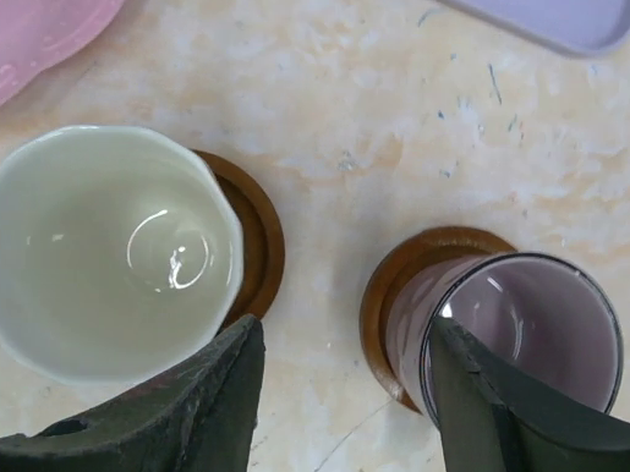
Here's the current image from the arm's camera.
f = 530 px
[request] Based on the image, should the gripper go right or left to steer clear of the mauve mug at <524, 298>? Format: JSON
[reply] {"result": "left"}
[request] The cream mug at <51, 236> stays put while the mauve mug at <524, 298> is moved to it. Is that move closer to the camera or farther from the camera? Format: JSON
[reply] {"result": "closer"}
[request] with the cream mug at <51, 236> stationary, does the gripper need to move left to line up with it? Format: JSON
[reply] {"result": true}
